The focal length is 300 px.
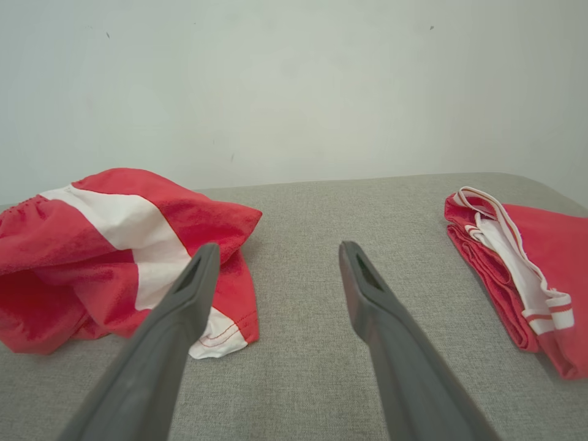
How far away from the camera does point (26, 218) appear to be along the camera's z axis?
0.204 meters

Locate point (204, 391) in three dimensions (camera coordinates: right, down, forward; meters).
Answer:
(-0.057, 0.110, 0.183)

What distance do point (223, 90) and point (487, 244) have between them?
521 mm

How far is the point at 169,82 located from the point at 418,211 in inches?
20.10

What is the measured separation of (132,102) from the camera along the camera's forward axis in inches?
23.63

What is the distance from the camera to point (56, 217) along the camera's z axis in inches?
7.49

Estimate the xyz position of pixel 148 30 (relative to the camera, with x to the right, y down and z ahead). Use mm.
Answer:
(-258, -337, 546)

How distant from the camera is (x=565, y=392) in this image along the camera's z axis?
0.544 feet

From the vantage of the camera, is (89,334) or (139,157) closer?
(89,334)

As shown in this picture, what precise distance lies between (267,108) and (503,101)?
0.453 m

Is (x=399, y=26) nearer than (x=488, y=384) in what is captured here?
No

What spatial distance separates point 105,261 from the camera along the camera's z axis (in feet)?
0.653

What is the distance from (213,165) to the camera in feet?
2.145

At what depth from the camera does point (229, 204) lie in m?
0.251

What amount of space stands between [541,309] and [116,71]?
0.716 meters

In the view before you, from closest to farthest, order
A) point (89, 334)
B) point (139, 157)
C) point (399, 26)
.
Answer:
point (89, 334), point (399, 26), point (139, 157)

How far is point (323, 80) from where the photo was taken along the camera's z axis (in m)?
0.577

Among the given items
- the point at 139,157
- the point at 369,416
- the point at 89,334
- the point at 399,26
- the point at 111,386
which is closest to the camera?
the point at 111,386

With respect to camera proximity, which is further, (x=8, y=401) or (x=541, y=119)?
(x=541, y=119)

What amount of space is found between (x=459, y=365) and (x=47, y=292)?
28.1 cm

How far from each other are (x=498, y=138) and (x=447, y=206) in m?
0.430

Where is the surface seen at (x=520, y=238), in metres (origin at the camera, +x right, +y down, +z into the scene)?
(0.179, 0.014, 0.235)

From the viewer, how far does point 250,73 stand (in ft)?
1.883
